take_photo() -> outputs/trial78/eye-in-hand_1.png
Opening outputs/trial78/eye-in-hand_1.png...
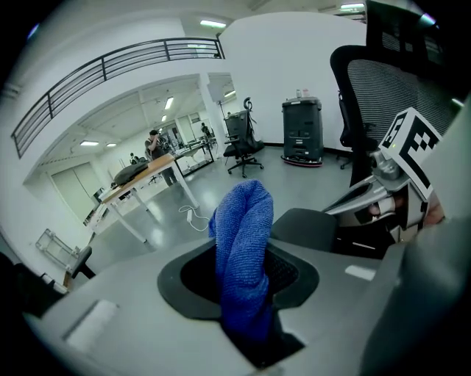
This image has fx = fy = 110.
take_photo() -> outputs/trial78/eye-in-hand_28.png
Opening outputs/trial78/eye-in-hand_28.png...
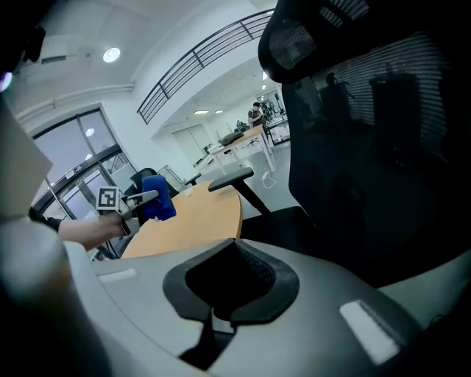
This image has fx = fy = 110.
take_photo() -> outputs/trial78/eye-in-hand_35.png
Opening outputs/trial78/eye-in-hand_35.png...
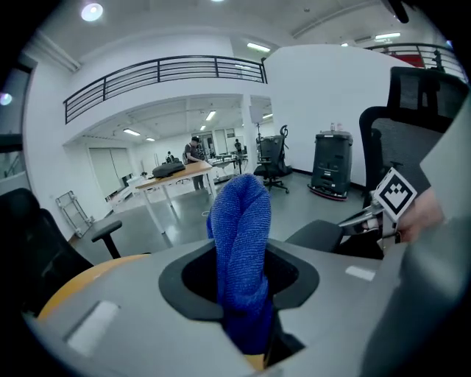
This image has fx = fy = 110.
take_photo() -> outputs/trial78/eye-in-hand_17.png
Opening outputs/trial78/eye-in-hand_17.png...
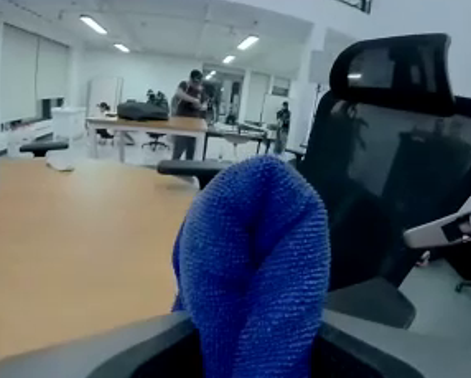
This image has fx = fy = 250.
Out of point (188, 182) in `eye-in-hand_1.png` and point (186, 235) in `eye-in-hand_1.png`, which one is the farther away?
point (188, 182) in `eye-in-hand_1.png`
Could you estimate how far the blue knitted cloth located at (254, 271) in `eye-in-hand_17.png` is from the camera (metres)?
roughly 0.08 metres
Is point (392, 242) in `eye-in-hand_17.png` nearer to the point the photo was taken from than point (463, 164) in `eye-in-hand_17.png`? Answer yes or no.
no
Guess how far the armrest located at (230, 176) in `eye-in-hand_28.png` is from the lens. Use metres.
roughly 0.55 metres
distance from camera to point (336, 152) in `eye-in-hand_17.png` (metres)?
roughly 0.64 metres
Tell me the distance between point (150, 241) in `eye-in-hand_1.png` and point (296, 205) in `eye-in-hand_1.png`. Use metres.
roughly 1.89 metres
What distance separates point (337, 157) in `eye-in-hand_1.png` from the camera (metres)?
roughly 1.57 metres
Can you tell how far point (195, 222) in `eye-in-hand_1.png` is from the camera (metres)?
roughly 1.29 metres
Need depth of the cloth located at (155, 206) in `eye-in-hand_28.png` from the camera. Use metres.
roughly 0.31 metres
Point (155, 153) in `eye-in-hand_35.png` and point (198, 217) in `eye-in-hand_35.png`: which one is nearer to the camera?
point (198, 217) in `eye-in-hand_35.png`
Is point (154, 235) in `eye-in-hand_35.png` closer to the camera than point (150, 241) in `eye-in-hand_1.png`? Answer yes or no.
no
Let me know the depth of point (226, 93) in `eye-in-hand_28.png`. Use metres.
roughly 4.02 metres
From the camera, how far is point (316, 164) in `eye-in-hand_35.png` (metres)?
roughly 1.62 metres
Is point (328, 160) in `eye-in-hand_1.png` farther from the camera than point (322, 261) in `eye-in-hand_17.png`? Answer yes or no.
yes
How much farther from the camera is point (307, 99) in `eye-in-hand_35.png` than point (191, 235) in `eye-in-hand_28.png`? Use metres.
1.49 metres
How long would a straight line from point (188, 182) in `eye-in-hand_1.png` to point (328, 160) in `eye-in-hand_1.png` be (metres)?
roughly 2.84 metres
